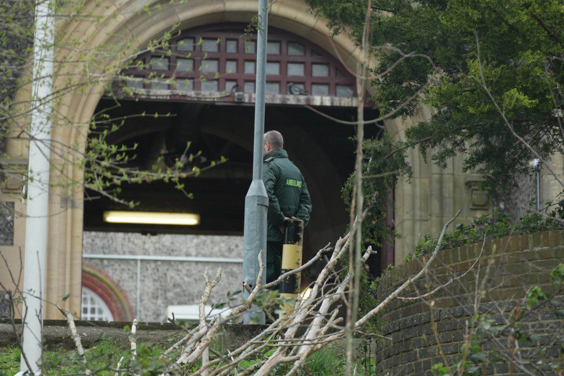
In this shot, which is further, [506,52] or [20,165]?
[20,165]

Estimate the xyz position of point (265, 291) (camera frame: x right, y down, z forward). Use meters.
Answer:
(-0.09, 0.59, 11.20)

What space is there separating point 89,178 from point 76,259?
10.6m

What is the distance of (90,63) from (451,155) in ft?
15.7

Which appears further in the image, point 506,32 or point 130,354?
point 506,32

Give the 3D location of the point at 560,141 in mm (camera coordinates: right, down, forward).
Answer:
(2354, -388, 16453)

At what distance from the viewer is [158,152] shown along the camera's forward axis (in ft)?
115

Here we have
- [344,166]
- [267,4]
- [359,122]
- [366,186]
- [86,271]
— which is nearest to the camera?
[359,122]

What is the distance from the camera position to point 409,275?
48.8ft

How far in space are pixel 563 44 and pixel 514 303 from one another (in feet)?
8.15

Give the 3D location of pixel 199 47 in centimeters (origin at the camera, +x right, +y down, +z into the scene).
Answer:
(-113, -191, 2658)

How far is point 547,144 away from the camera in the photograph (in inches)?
666

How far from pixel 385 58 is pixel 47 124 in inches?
127

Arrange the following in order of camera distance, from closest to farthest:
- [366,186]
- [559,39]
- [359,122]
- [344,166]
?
[359,122] → [559,39] → [366,186] → [344,166]

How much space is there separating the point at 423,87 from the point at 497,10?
11.4 feet

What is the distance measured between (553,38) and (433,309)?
2.46 m

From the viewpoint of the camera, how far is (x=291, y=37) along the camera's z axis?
27.0m

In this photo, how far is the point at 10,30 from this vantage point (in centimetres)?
1519

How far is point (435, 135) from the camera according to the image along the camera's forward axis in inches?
650

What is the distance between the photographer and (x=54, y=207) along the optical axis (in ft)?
79.2

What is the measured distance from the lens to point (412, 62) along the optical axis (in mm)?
17062

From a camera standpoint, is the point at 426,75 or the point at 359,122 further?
the point at 426,75

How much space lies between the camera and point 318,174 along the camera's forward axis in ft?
116
